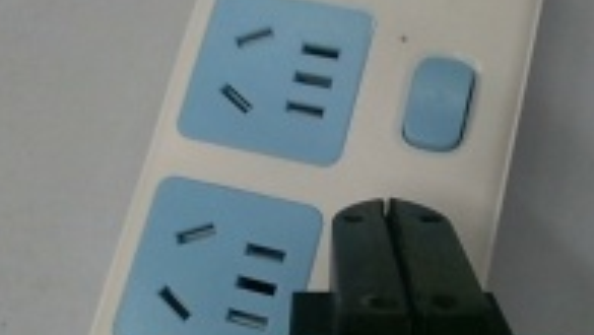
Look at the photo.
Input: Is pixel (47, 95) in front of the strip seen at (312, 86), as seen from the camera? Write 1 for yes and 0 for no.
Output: 0
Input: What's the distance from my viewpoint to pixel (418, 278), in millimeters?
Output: Around 80 millimeters.
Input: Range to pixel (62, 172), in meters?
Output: Around 0.169 meters.
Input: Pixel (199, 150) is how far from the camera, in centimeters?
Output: Around 13.1 centimeters.
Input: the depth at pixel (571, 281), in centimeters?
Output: Around 14.2 centimeters.
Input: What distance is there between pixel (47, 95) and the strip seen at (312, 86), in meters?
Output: Around 0.082 meters.
